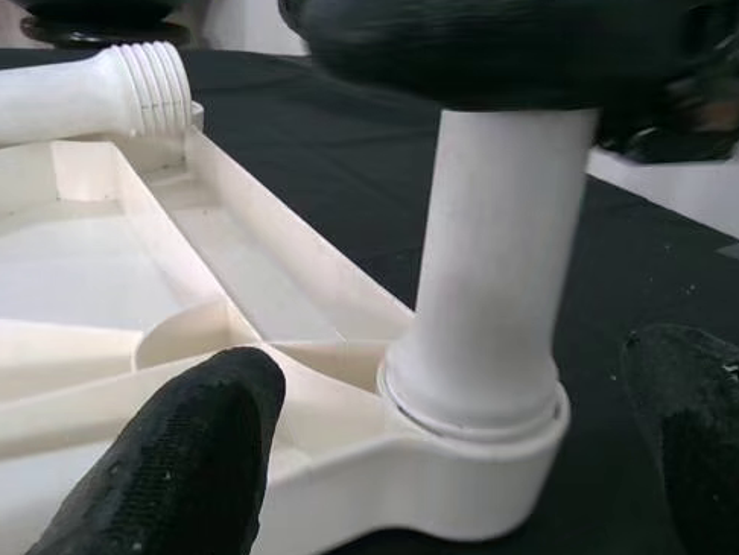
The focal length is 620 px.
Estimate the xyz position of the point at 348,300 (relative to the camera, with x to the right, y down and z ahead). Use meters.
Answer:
(-0.007, 0.009, 0.239)

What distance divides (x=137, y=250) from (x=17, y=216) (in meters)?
0.07

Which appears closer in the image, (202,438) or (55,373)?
(202,438)

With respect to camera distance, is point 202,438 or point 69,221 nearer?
point 202,438

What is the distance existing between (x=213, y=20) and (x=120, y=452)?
1110mm

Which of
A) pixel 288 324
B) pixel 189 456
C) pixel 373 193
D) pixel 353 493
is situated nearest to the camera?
pixel 189 456

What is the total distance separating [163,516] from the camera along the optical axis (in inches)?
2.50

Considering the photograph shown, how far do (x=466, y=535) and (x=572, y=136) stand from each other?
11.2 centimetres

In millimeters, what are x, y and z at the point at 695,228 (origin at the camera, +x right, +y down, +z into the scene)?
(228, -34, 414)

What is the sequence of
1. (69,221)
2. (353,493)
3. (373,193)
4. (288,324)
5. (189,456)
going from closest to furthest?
1. (189,456)
2. (353,493)
3. (288,324)
4. (69,221)
5. (373,193)

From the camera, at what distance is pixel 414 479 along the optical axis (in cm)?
16.4

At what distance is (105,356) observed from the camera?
197mm

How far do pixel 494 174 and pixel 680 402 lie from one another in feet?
0.24

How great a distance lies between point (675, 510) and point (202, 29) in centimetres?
116.8

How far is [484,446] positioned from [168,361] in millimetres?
101

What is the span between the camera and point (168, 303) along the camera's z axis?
0.860 feet

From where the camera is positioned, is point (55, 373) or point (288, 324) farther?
point (288, 324)

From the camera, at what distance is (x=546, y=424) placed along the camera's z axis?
0.17 m

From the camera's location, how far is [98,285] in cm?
26.8

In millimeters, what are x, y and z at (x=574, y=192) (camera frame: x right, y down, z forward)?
(46, -19, 136)

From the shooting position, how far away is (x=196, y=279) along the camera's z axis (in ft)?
0.80

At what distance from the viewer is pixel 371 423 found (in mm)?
172

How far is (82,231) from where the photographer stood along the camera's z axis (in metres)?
0.31
